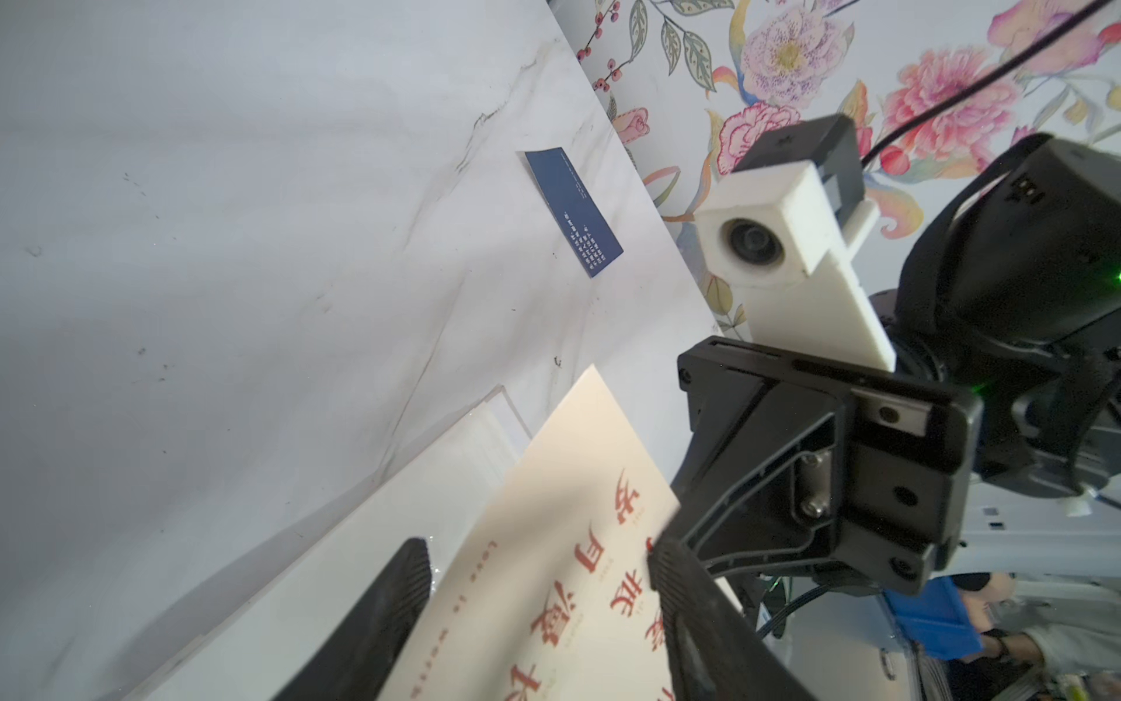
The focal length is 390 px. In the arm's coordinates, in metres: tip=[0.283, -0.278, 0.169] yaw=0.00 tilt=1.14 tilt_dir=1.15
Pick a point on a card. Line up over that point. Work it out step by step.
Card: pixel (546, 575)
Spot straight below the gripper: (554, 564)
Offset right in the image ≈ -0.002 m
Offset up in the image ≈ -0.002 m
Image right, in the arm's axes = (cos(yaw), sin(yaw)) = (cos(0.00), sin(0.00)) = (1.000, 0.000)
Image up, in the arm's axes = (-sin(yaw), cos(yaw)) = (0.000, 1.000)
Move = offset right * image right + offset up * image up = -0.002 * (1.000, 0.000) + (-0.002) * (0.000, 1.000) = (-0.002, -0.002) m
Goal = tip + move = (0.283, -0.278) + (-0.002, -0.002) = (0.281, -0.280) m
Distance to move = sqrt((-0.002)^2 + (-0.002)^2) = 0.003 m
Lined up already (within 0.02 m)? 0.003 < 0.02, so yes
